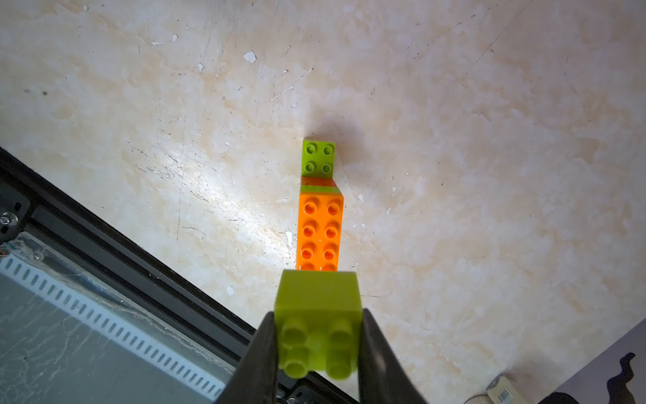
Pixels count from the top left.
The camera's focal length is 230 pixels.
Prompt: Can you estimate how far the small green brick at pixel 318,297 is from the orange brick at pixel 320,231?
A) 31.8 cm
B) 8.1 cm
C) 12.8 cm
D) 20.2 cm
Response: B)

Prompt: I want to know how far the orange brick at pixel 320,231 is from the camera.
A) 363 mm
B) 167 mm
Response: B)

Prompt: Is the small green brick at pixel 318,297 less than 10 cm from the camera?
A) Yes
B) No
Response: A)

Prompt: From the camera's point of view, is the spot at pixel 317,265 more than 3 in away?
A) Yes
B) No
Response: A)

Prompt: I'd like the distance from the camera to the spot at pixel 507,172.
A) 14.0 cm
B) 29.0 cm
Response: B)

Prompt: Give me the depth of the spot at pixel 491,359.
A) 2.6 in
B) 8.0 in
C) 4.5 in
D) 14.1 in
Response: D)

